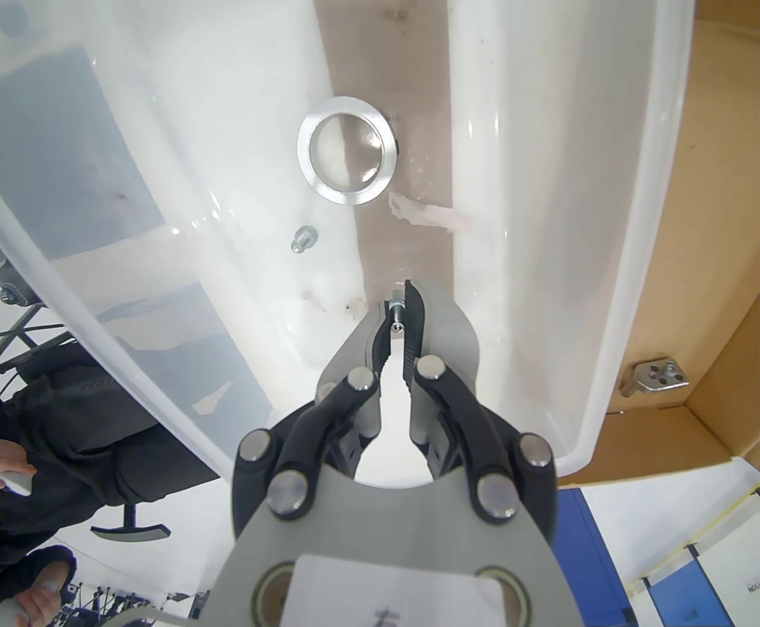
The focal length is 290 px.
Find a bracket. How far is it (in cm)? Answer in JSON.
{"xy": [656, 375], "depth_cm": 23.4}
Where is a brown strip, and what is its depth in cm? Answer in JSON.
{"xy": [386, 78], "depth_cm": 13.5}
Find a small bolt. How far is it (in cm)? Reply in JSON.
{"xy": [397, 314], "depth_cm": 12.4}
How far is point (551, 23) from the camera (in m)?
0.124
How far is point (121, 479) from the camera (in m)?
0.627
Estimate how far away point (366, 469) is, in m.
0.335
